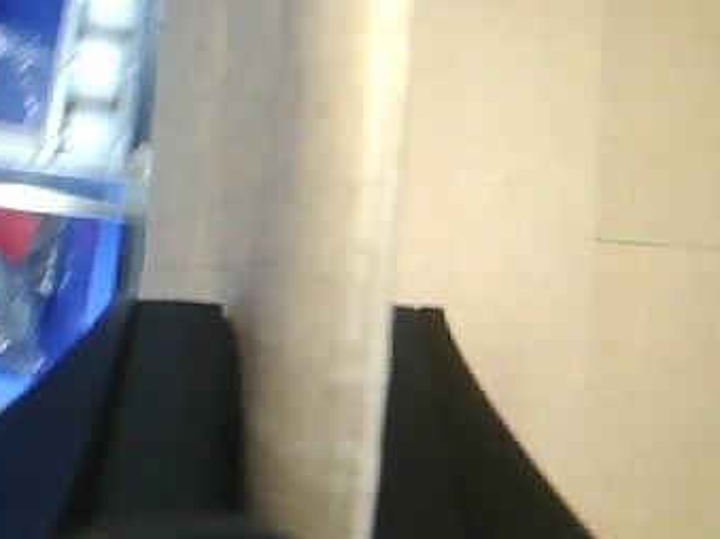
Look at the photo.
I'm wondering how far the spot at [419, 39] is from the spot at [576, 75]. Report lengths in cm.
6
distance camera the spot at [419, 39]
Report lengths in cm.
33
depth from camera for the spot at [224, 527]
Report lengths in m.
0.09
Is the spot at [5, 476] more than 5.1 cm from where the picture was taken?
yes
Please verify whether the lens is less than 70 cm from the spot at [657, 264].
yes
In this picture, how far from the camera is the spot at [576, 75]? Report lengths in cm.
34
